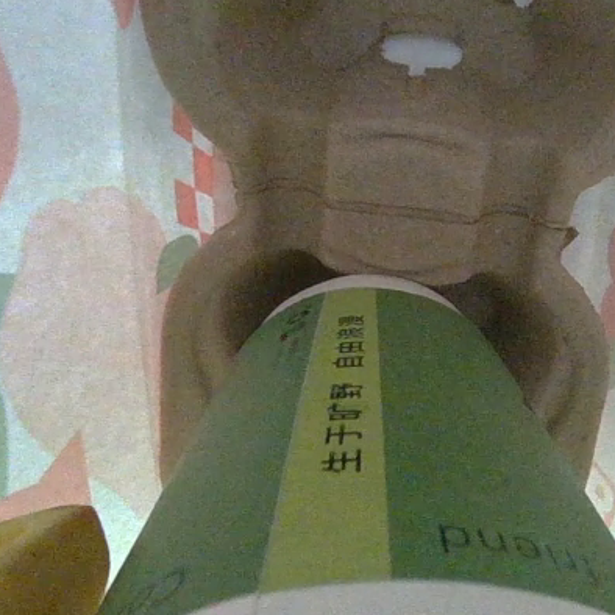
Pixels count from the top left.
Question: Relative to the gripper's current aim, how far over and up or down is the takeout coffee at 405,490? Use inches.
Answer: The offset is 0.0 inches to the left and 1.0 inches up.

Question: Where along the depth axis is the takeout coffee at 405,490, counting from the camera? Use inches.
Answer: About 2.6 inches from the camera.

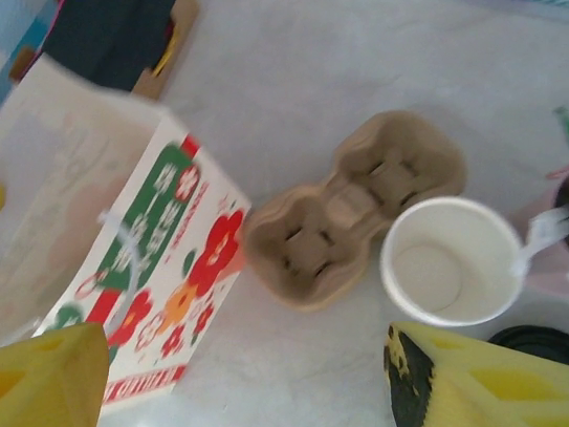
Question: Where along the depth axis is the bag at 159,250, counting from the camera? Use inches.
Answer: About 11.3 inches from the camera.

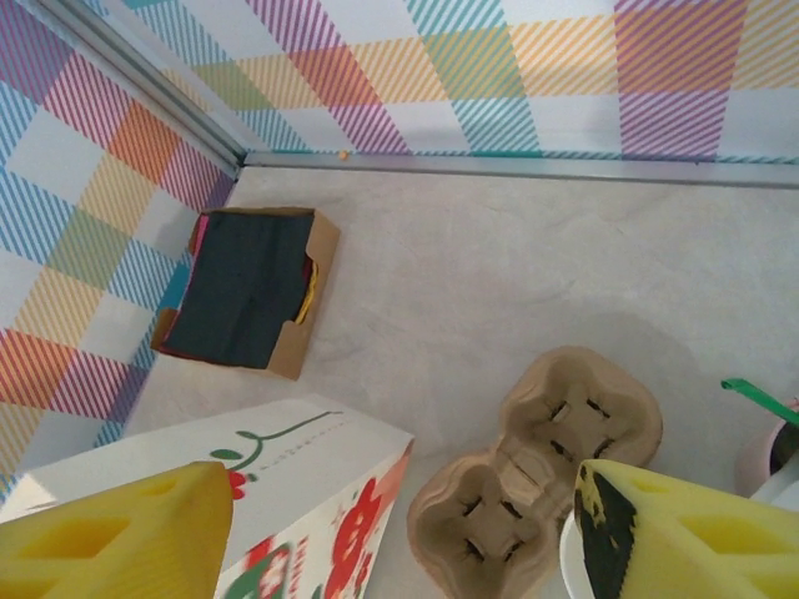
Question: Where along the depth axis is the bag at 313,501, counting from the camera? Use inches.
Answer: About 10.7 inches from the camera.

